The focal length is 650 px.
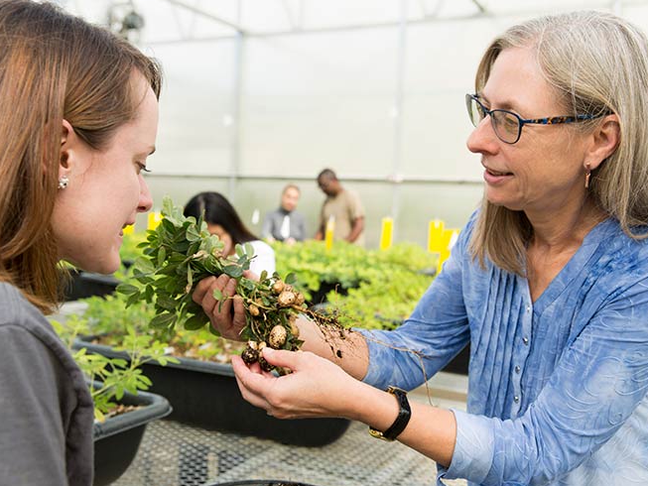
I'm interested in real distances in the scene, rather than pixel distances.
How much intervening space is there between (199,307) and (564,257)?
2.55 ft

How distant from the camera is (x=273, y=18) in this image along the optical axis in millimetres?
9195

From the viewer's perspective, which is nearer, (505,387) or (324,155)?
(505,387)

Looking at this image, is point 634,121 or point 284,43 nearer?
point 634,121

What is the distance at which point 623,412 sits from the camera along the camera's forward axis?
1117mm

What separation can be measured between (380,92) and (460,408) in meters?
6.76

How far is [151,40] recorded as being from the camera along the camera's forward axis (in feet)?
31.9

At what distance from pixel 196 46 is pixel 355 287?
285 inches

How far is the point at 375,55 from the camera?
832cm

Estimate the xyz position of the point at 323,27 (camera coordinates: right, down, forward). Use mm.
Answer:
(-11, -2879, 8725)

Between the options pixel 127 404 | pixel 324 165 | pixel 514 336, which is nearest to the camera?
pixel 514 336

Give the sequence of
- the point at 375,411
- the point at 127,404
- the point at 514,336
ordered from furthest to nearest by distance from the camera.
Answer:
the point at 127,404 → the point at 514,336 → the point at 375,411

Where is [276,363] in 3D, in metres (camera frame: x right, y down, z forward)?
(-0.08, 0.20, 1.11)

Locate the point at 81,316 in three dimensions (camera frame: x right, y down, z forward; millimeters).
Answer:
(-914, 280, 2491)

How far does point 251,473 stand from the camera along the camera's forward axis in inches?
58.8

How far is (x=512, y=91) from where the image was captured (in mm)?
1214

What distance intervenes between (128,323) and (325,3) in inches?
281

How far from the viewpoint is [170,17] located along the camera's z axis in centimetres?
966

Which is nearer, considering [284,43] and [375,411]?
[375,411]

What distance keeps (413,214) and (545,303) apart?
670cm

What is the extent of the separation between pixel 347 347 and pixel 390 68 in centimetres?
724

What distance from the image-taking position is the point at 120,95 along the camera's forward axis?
0.95 metres

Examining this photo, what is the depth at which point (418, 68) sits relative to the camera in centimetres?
798
